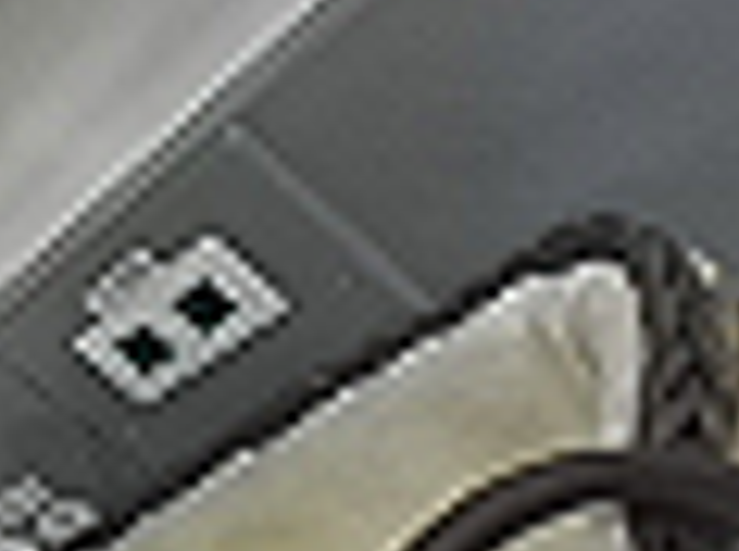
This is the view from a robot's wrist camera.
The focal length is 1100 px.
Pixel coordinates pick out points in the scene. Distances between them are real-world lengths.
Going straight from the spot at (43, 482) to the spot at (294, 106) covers 18.0 centimetres.
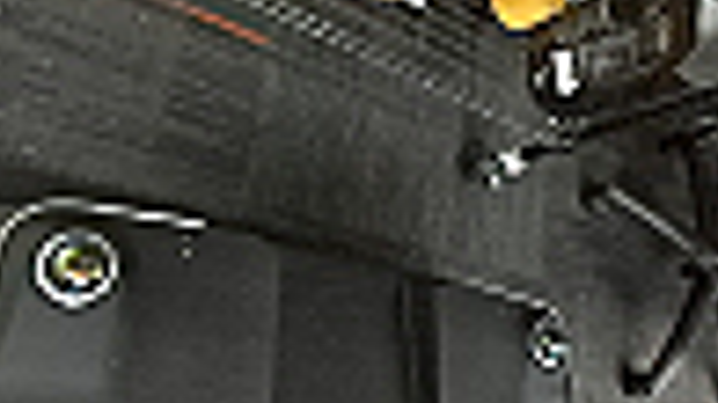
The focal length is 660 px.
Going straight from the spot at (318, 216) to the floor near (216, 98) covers 22.2 centimetres.
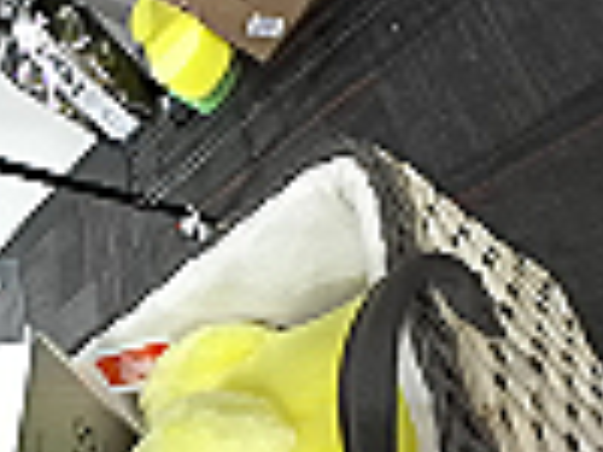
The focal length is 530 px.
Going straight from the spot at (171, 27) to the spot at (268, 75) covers 37.7 centimetres.
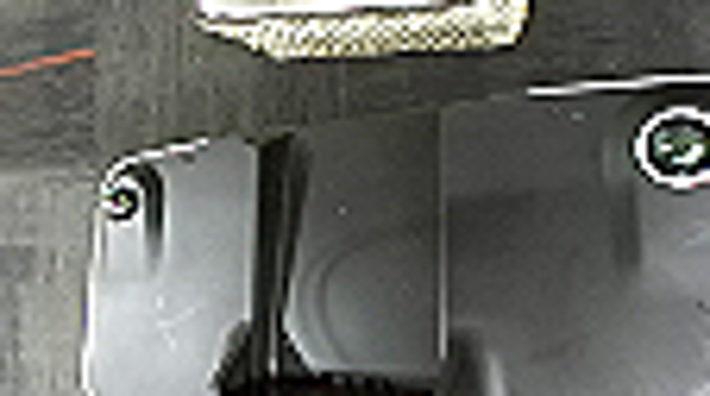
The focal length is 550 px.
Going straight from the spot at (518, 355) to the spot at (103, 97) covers 89.7 centimetres.
